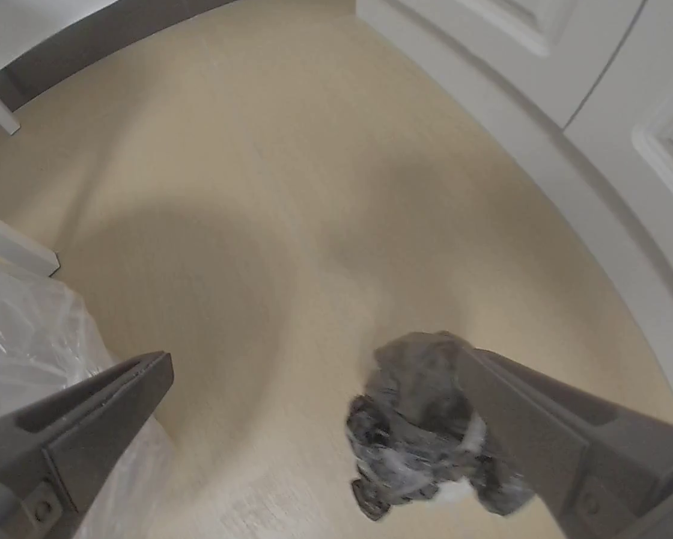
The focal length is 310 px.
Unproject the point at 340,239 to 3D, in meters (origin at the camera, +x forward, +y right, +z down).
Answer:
(0.305, 0.004, -0.029)

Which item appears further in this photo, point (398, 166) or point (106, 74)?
point (106, 74)

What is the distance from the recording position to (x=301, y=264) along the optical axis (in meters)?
0.298

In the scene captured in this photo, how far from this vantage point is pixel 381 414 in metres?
0.151

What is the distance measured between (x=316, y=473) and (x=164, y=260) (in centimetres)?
24.6

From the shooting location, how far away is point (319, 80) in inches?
14.80

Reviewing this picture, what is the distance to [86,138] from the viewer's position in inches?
13.95

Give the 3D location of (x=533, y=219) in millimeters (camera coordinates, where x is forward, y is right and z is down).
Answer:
(308, 215, -46)

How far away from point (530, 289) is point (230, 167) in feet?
1.138

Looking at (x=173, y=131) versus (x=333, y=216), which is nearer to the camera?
(x=333, y=216)

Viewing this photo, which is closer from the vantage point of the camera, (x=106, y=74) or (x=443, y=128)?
(x=443, y=128)

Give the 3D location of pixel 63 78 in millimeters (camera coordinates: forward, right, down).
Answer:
(401, -546, -352)

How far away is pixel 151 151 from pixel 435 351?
0.398m

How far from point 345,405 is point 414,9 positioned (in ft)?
1.449

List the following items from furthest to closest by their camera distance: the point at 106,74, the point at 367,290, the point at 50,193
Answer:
the point at 106,74 → the point at 50,193 → the point at 367,290

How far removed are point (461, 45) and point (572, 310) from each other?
31.1 cm

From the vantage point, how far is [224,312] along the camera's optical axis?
28.4 cm

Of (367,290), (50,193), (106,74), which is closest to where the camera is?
(367,290)

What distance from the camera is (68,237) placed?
30.6cm

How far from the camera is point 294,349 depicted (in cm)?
27.4

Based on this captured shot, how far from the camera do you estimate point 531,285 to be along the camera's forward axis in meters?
0.288

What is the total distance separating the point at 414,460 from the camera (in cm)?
14.7

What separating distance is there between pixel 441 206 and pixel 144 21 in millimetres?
631
